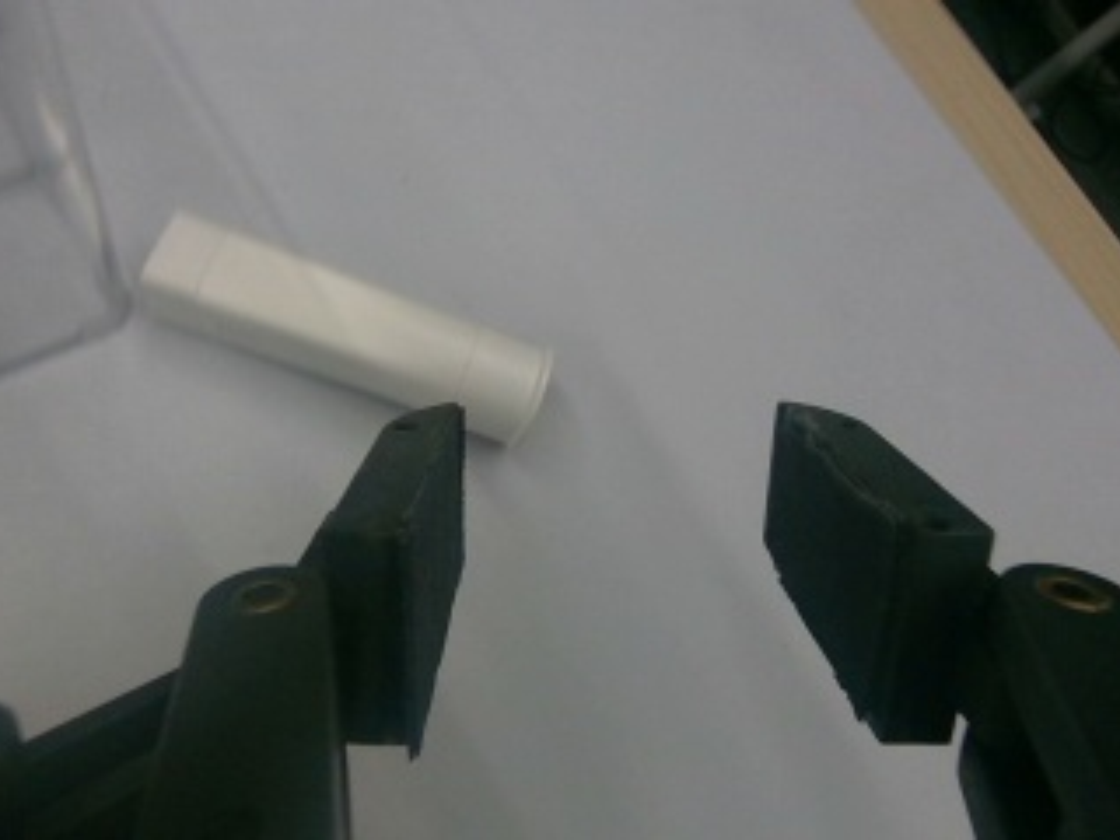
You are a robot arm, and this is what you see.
Q: With the gripper opened to 1 centimeter, will the white tube seen at <236, 288> fit between the fingers? (yes/no)
A: no
Q: From the image, estimate how long the white tube seen at <236, 288> really is. A rough figure will do.
A: roughly 9 centimeters
